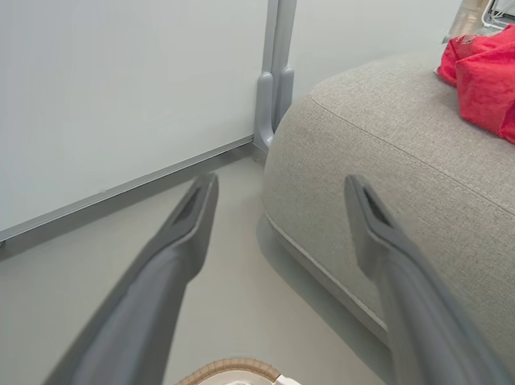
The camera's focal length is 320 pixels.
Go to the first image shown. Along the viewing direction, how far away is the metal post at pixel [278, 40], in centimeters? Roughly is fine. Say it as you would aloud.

Sixty-seven centimetres.

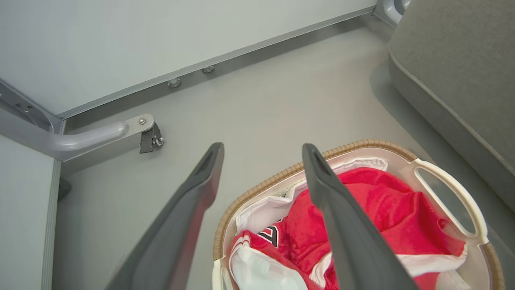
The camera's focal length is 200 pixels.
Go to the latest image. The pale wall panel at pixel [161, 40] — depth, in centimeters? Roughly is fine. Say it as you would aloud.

Forty-three centimetres.

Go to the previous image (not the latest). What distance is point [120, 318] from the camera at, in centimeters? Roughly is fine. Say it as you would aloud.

Seven centimetres.

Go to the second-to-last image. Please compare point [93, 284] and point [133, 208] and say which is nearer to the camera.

Point [93, 284].

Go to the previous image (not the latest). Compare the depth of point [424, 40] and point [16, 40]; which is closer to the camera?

Point [16, 40].

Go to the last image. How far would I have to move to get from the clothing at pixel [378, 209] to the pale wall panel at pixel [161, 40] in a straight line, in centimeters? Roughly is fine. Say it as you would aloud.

Fifty-one centimetres.

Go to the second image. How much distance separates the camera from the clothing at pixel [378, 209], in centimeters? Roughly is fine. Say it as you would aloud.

Twenty-five centimetres.

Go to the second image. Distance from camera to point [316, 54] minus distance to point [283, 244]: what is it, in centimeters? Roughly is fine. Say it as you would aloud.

Thirty-four centimetres.

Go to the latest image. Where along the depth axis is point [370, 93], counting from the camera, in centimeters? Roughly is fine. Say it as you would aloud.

Fifty-two centimetres.

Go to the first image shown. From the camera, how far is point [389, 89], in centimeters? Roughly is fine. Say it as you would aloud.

Forty centimetres.

